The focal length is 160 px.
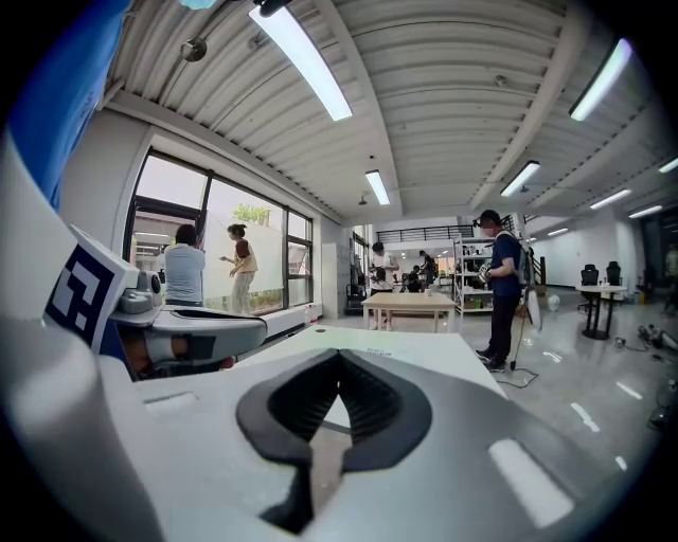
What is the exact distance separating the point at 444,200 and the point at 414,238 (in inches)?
79.26

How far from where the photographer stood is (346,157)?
220.4 centimetres

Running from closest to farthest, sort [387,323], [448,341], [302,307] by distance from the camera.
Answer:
[448,341]
[387,323]
[302,307]

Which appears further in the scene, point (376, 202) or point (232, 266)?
point (376, 202)

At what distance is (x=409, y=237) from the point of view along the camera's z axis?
5.476m

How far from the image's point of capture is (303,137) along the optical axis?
68.55 inches

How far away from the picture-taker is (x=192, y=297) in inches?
49.04

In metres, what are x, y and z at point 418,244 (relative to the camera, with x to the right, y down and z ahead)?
(2.838, -0.999, 5.366)

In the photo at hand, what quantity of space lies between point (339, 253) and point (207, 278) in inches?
113.53

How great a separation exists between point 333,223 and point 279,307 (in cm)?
284.6

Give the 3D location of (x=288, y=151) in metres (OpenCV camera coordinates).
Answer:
(-0.766, -1.796, 2.005)

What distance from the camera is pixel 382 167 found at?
8.029 feet

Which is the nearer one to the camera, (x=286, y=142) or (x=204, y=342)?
(x=204, y=342)

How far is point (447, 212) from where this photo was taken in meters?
3.827

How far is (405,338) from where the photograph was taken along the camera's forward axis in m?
0.702

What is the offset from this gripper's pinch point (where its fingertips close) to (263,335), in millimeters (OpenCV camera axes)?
(-71, 11, 40)

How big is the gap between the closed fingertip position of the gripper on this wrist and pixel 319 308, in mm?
3874

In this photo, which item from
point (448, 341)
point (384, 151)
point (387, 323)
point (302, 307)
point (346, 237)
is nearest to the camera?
point (448, 341)

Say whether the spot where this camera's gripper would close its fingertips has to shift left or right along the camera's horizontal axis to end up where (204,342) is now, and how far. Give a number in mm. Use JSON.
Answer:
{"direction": "left", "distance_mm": 99}

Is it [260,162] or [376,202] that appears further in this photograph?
[376,202]

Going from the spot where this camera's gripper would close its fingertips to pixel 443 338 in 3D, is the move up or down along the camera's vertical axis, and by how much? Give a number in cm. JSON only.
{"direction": "down", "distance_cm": 25.8}

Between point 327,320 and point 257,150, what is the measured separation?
3604 millimetres

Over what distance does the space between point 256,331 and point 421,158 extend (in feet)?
10.028

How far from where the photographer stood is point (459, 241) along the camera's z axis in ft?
11.617

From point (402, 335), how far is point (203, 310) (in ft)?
2.659

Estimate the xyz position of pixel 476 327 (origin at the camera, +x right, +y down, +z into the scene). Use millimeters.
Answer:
(2655, 1091, 2470)

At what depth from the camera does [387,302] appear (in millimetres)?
1742
